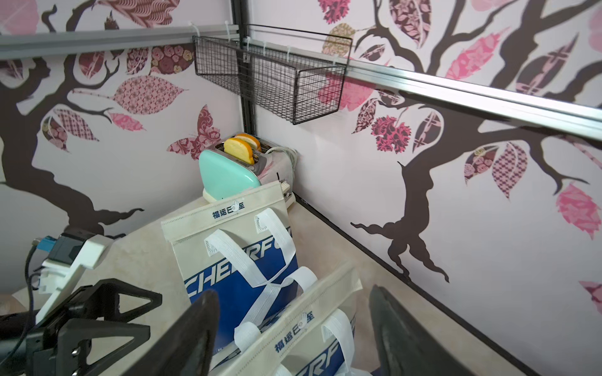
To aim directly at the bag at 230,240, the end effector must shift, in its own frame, down.
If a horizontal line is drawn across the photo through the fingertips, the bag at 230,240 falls above it.
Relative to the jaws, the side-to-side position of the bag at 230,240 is 102 millimeters left.
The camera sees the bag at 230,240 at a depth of 336 millimeters.
